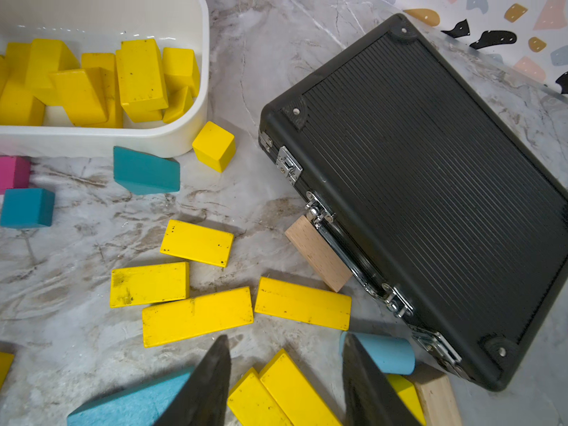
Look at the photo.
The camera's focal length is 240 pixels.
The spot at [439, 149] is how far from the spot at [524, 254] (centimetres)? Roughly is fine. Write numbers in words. Twelve centimetres.
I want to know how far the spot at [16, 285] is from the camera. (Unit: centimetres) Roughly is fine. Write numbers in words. Twenty-one centimetres.
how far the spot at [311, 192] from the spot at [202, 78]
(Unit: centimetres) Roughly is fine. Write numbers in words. Thirteen centimetres.
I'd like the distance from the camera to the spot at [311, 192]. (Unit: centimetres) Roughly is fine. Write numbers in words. Twenty-two centimetres.
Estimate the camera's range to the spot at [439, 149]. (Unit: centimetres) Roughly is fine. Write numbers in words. Twenty-three centimetres.
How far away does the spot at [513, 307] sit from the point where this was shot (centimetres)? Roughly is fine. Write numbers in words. Twenty centimetres.
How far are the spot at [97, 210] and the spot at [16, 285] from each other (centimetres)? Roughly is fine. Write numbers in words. Eight centimetres.
